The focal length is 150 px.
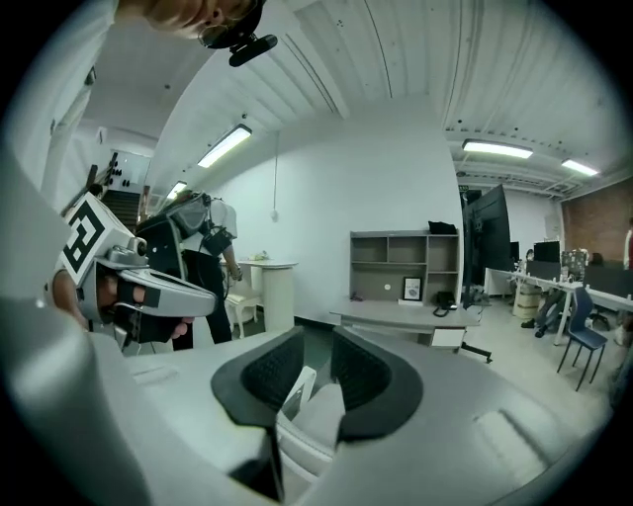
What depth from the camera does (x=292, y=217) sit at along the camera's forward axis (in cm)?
169.5

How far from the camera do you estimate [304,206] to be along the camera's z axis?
1620 millimetres

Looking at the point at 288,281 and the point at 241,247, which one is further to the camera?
the point at 241,247

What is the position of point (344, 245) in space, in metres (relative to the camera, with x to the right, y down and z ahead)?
(0.277, -0.066, 1.421)

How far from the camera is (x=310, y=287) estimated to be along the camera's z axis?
1599 mm

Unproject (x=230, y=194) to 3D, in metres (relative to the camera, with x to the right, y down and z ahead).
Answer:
(-1.473, -1.013, 2.298)

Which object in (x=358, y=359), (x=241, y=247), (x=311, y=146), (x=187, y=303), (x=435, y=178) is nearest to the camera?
(x=358, y=359)

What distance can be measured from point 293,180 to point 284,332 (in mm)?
1858

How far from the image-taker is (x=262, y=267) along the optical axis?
1.19m

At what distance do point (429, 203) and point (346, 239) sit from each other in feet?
2.68

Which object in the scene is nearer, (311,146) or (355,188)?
(355,188)

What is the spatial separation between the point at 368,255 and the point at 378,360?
4.331ft

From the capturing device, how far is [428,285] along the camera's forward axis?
3.512 ft

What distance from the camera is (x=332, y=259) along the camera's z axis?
147.9 centimetres

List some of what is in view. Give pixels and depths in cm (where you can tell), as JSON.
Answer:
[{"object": "chair", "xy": [318, 414]}, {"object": "desk", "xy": [396, 317], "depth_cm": 87.1}]

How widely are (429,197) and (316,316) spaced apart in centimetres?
160.5

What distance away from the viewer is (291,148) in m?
1.71

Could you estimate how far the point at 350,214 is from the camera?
1.39 meters
